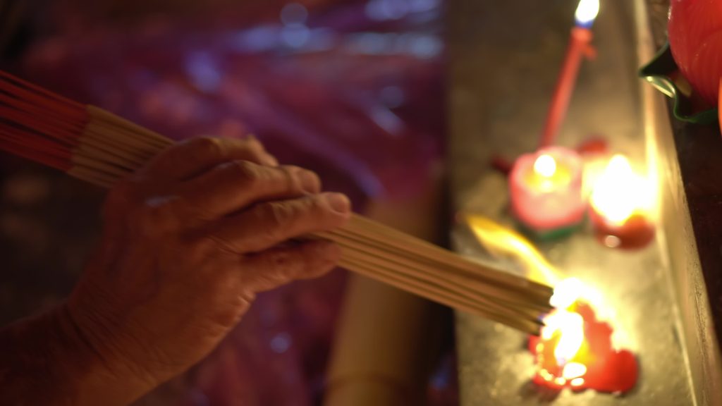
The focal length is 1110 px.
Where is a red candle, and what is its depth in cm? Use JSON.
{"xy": [579, 348], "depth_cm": 49.8}
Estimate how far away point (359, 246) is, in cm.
48.4
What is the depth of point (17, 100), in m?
0.469
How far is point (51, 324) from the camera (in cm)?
50.3
